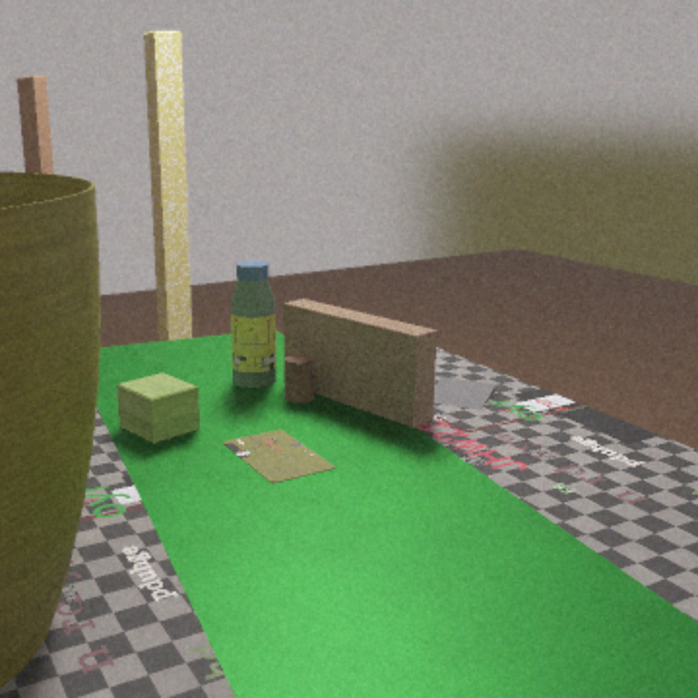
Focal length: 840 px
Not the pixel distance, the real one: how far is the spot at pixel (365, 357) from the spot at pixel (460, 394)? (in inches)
4.2
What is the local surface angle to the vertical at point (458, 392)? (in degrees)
82
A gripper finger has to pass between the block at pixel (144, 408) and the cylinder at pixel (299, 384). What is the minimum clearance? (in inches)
4.0
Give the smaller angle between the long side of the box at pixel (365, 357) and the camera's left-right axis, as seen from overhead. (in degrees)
44
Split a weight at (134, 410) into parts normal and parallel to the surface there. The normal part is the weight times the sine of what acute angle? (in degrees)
0
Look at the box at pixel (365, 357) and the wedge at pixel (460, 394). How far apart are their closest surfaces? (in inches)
1.3
